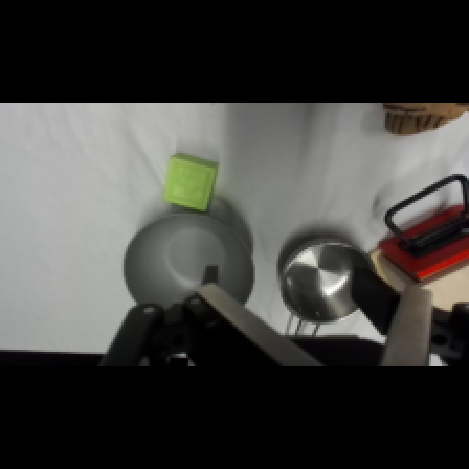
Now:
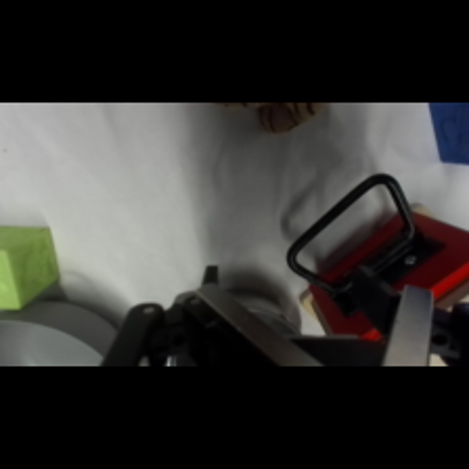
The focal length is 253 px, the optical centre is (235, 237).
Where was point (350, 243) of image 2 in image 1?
[415, 222]
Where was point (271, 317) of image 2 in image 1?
[358, 256]
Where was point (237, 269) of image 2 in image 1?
[334, 223]
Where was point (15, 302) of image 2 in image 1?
[203, 206]
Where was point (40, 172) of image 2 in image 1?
[230, 124]
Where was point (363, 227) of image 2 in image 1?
[427, 212]
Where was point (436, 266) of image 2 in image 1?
out of view
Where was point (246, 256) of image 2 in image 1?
[343, 215]
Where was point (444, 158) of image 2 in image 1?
out of view
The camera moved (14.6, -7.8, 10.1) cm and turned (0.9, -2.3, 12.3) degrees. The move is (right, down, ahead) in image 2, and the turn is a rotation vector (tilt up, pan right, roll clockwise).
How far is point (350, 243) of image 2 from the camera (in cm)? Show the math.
In image 1: (415, 222)
Lens distortion: small
With the camera's turn undone = (415, 222) rotated by (-0.9, 2.3, -12.3) degrees = (423, 185)
Shift in x = 423 − 350 = 73 px
Pixels from centre = 423 − 235 = 188 px
Depth = (focal length × move right − pixels from centre × move ahead) ÷ shift = (253 × 14.6 − 188 × 10.1) ÷ 73 = (3693.8 − 1898.8) ÷ 73 = 1795 ÷ 73 = 24.6 cm
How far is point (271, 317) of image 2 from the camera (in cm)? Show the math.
In image 1: (358, 256)
Lens distortion: small
With the camera's turn undone = (358, 256) rotated by (-0.9, 2.3, -12.3) degrees = (373, 232)
Shift in x = 373 − 271 = 102 px
Pixels from centre = 373 − 235 = 138 px
Depth = (focal length × move right − pixels from centre × move ahead) ÷ shift = (253 × 14.6 − 138 × 10.1) ÷ 102 = (3693.8 − 1393.8) ÷ 102 = 2300 ÷ 102 = 22.5 cm
